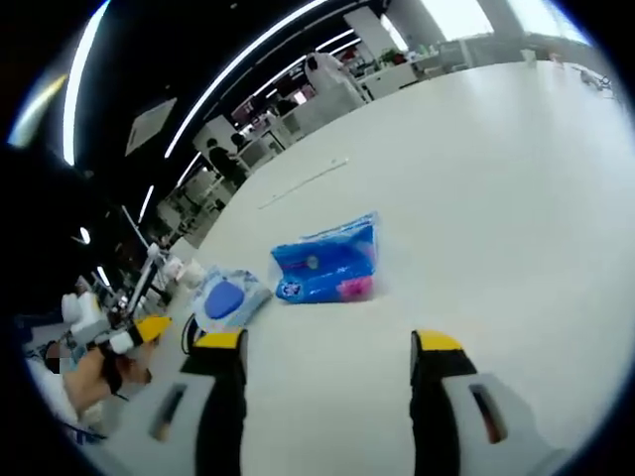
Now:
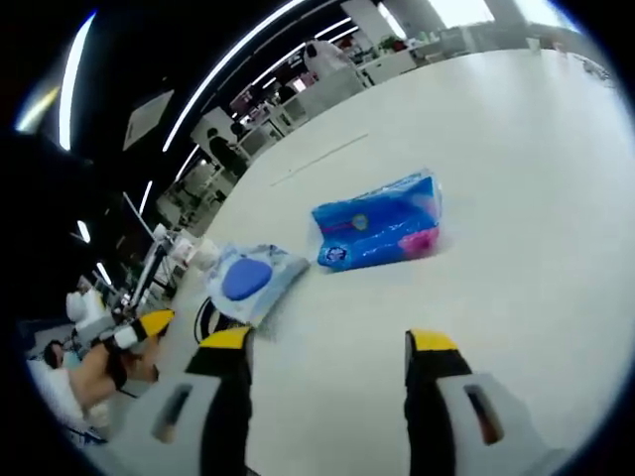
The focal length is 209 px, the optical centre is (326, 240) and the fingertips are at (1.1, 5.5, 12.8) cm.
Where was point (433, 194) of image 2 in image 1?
[372, 242]
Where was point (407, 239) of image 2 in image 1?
[345, 284]
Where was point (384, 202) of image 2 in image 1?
[332, 247]
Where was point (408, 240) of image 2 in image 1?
[346, 285]
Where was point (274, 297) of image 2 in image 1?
[242, 320]
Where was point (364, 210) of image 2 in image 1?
[316, 252]
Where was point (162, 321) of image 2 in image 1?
[157, 328]
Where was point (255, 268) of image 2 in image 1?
[231, 291]
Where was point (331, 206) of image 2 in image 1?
[288, 247]
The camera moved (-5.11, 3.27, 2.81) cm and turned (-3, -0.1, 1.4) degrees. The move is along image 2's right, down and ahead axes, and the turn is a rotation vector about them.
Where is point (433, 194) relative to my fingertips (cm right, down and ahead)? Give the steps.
In image 1: (372, 242)
Lens distortion: too large to triangulate
Depth ≈ 16.9 cm
Right of the camera ≈ 9.8 cm
Down from the camera ≈ -4.2 cm
From the fingertips = (right, down, depth) − fingertips = (9.8, -4.2, 16.9) − (1.1, 5.5, 12.8) = (8.7, -9.7, 4.1) cm
Between the fingers? no
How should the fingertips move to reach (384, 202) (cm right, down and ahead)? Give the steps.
In image 1: (332, 247)
Lens distortion: small
Corrected for the turn = (332, 247) rotated by (3, 0.1, -1.4) degrees = (332, 236)
Disparity in x = 332 − 384 = -52 px
Pixels from centre = 332 − 326 = 6 px
Depth = (focal length × move right − pixels from centre × move ahead) / disparity = (209 × (-5.11) − 6 × 2.81) / (-52) = (-1067.99 − 16.86) / (-52) = -1084.85 / (-52) = 20.9 cm
Right of the camera ≈ 6.1 cm
Down from the camera ≈ -4.0 cm
From the fingertips = (right, down, depth) − fingertips = (6.1, -4.0, 20.9) − (1.1, 5.5, 12.8) = (5.0, -9.5, 8.1) cm
Between the fingers? no
